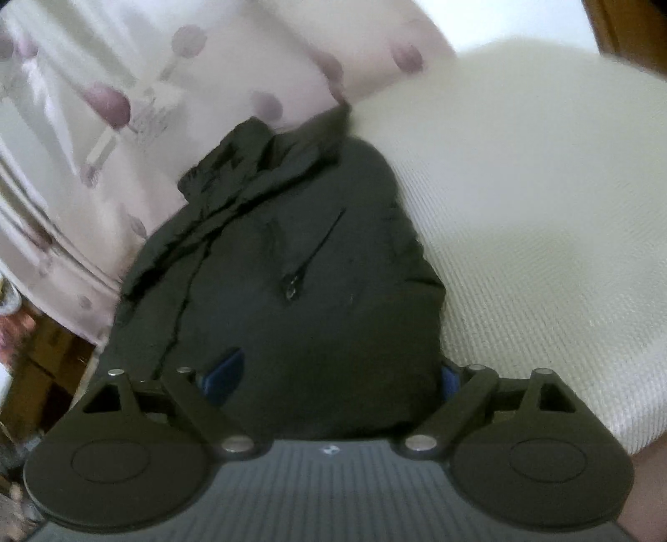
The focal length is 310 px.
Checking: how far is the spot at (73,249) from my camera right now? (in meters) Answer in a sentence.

Relative to the camera, the spot at (73,249) sits at a depth of 0.699 m.

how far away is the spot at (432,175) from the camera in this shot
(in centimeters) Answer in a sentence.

The distance between the lens and the spot at (432,175) is 21.6 cm.

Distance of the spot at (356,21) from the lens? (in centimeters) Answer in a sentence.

Measured from the camera, the spot at (356,21) is 42.3 cm away.

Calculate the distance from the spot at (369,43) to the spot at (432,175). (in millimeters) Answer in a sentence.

Taking depth into account, the spot at (369,43) and the spot at (432,175) are 442 mm apart.

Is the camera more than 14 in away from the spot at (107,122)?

yes

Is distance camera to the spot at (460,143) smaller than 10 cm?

no

